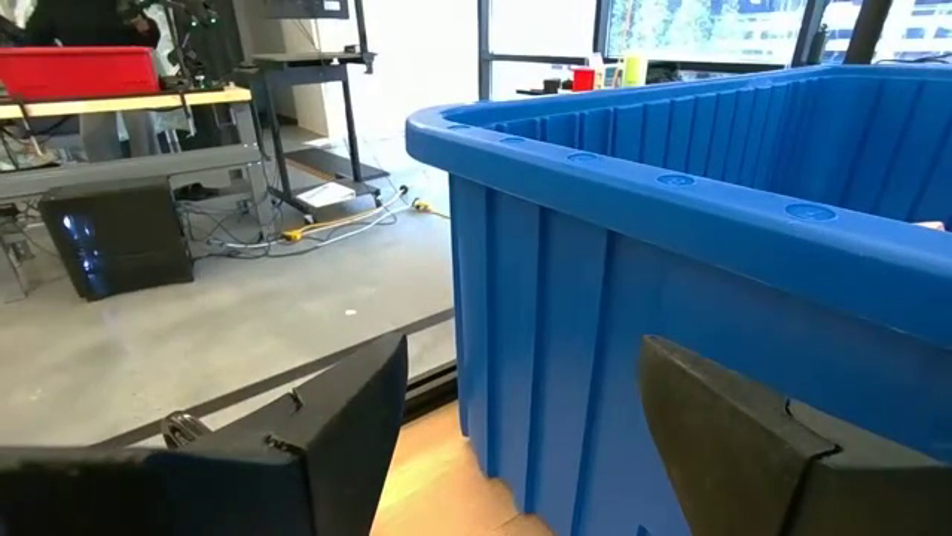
[request] Am I, at my fingertips, closer than 10 cm to the bin at column 686, row 213? (Y/N)
[reply] Y
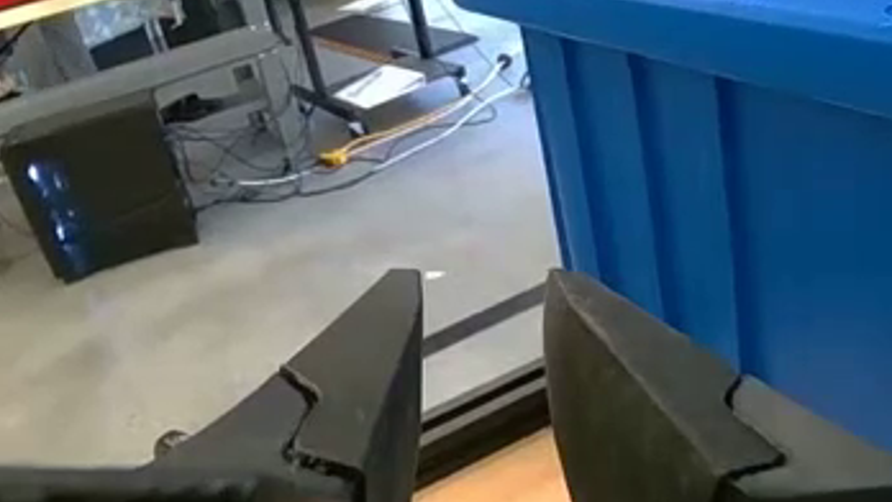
[request] Am I, at my fingertips, closer than 3 cm to the bin at column 872, row 32? (Y/N)
[reply] N
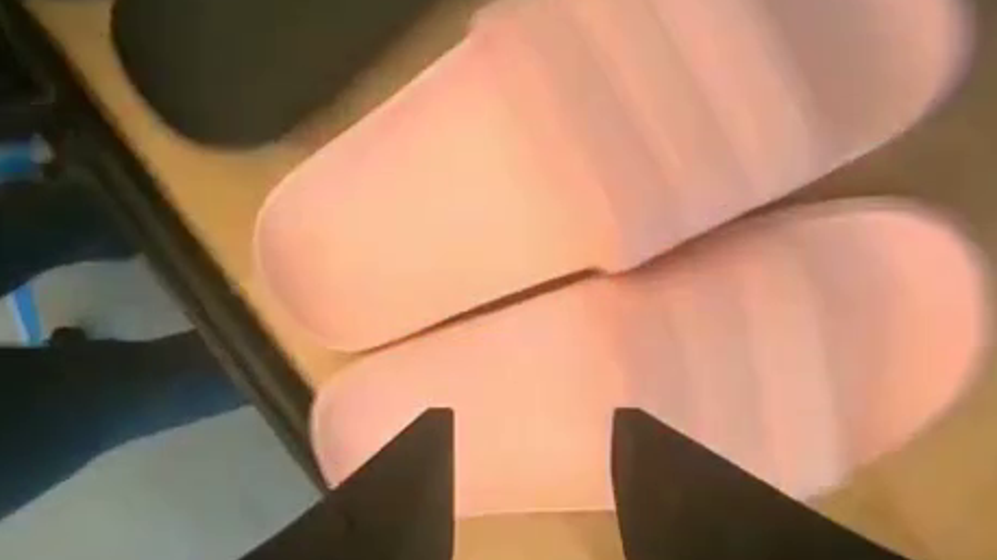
[request] Am I, at my fingertips, closer than 30 cm to the pink slide at column 717, row 57? (Y/N)
[reply] Y
